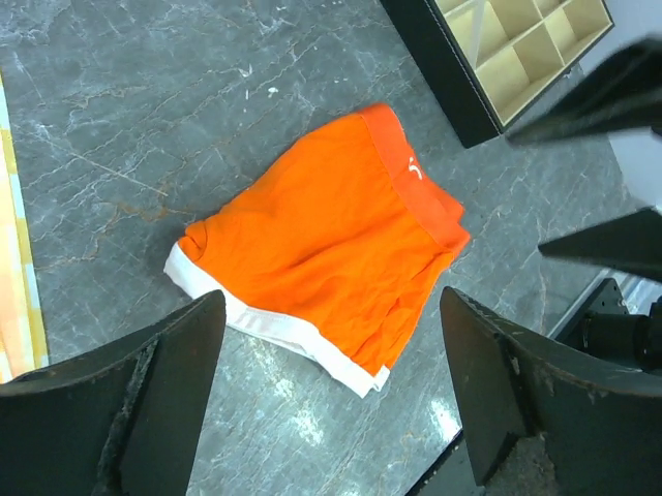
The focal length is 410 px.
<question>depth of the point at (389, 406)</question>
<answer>13.6 inches.</answer>
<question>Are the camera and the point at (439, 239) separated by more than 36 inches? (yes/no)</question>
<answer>No.</answer>
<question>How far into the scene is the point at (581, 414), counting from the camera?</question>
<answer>2.5 inches.</answer>
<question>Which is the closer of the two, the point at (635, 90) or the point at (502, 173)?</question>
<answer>The point at (635, 90).</answer>
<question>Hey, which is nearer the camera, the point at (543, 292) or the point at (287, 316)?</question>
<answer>The point at (287, 316).</answer>
